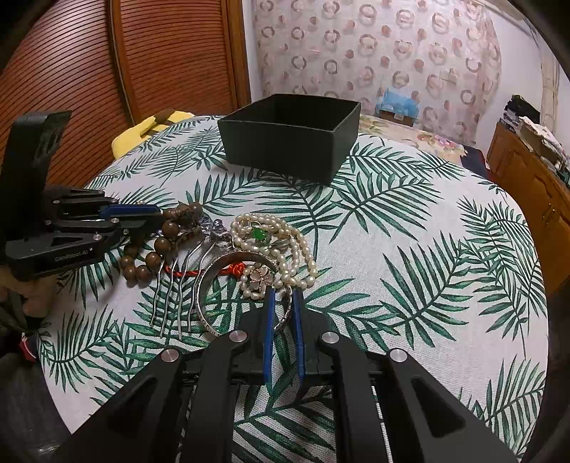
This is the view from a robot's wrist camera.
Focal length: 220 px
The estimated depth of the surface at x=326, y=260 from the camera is 0.150 m.
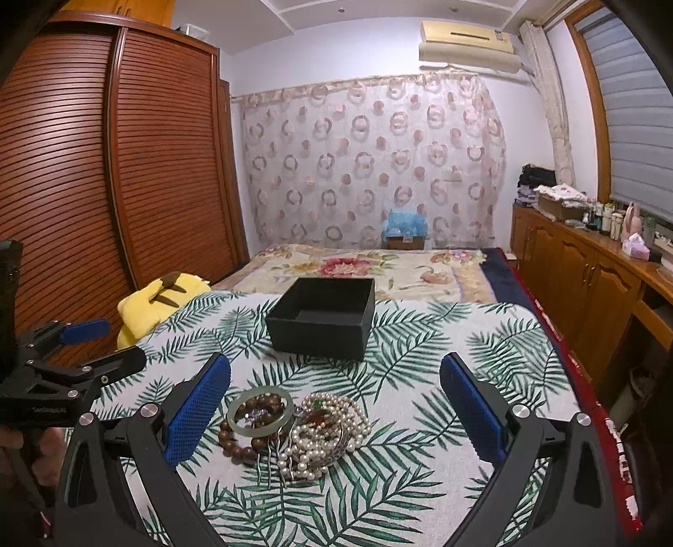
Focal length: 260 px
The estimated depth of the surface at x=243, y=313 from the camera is 0.459 m.
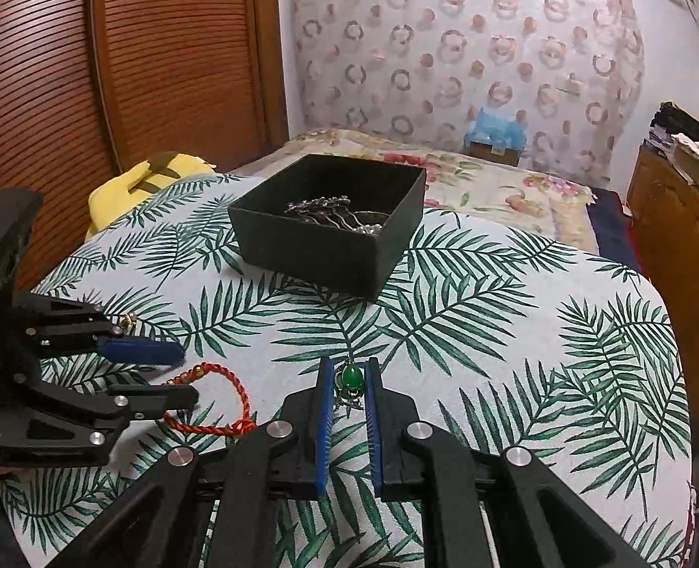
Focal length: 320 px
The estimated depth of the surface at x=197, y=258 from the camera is 0.287 m.
